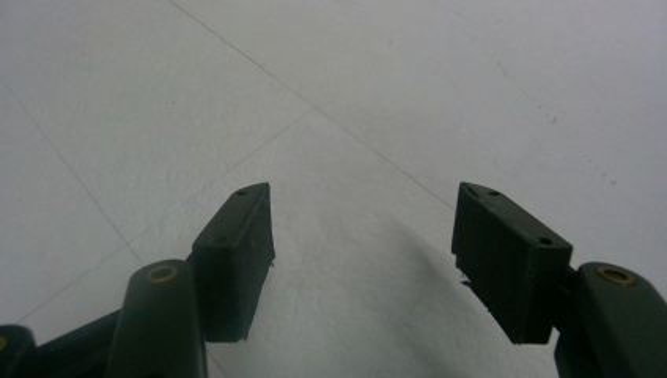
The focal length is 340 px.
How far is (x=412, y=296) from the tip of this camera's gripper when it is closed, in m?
0.035

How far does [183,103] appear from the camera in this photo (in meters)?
0.157

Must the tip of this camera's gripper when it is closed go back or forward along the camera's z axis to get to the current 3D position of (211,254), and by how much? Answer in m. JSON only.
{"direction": "back", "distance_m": 0.045}

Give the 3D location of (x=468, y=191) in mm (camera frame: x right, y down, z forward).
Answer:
(35, 1, 89)

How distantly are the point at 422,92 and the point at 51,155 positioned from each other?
0.542ft

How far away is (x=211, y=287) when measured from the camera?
0.224 feet

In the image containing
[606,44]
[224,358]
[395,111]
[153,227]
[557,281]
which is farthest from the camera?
[606,44]

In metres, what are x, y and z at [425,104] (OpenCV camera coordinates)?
(0.043, -0.039, 0.160)

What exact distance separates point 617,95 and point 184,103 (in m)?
0.208

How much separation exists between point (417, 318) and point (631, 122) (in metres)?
0.142

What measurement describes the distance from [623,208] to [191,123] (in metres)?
0.183

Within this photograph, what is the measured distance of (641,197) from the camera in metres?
0.137

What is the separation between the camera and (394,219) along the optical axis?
0.130 metres

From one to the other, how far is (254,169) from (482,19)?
0.158m

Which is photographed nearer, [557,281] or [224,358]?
[557,281]

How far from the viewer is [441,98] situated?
0.162 m

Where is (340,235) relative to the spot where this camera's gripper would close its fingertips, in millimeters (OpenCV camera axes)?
(-6, 11, 13)

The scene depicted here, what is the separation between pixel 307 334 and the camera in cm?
10.8

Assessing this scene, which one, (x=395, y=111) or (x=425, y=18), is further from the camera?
(x=425, y=18)

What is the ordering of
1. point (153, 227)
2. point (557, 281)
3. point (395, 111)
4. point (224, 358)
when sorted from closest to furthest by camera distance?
point (557, 281) < point (224, 358) < point (153, 227) < point (395, 111)

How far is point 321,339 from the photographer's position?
107 mm

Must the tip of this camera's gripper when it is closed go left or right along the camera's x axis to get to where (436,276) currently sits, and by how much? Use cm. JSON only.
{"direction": "right", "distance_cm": 2.7}

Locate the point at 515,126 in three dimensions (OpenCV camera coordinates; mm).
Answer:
(83, -28, 155)

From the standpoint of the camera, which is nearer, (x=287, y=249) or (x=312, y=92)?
(x=287, y=249)

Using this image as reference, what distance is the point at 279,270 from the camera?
118 mm

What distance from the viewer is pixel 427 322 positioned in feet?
0.364

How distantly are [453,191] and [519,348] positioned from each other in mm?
58
